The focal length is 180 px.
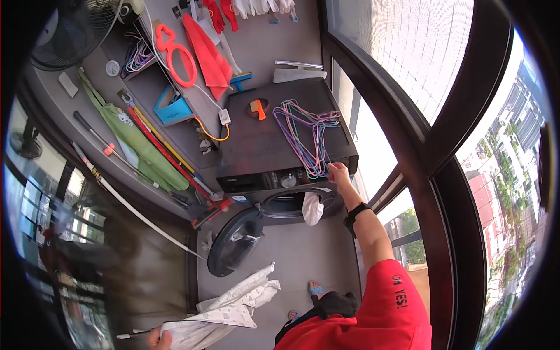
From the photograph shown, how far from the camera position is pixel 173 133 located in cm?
81.6

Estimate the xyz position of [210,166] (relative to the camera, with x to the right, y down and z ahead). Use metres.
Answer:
(-0.462, -0.011, 1.150)

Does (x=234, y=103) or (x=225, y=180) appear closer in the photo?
(x=225, y=180)

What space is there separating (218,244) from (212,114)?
642mm

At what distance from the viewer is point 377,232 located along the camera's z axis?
1.160 feet

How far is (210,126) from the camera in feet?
2.69

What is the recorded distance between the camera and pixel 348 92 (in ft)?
3.54

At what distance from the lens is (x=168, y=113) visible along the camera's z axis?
2.121 ft

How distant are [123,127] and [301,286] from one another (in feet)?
5.05

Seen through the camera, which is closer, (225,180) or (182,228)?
(225,180)

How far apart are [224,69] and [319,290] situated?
1.54 m

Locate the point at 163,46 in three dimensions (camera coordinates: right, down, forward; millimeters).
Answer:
(-401, -419, 415)

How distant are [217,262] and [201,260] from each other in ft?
2.64

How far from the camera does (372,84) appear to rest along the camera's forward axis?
0.47 m

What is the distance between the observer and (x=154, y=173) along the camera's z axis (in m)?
0.87

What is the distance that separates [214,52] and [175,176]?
2.260 ft

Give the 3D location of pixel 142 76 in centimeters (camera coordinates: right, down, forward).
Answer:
(-57.4, -38.1, 51.1)

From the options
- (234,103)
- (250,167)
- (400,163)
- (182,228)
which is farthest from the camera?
(182,228)

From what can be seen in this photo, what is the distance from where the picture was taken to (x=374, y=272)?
0.26 m

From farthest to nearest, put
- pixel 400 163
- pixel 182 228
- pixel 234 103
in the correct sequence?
1. pixel 182 228
2. pixel 234 103
3. pixel 400 163

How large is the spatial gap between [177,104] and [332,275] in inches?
61.92

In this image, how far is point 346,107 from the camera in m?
1.17
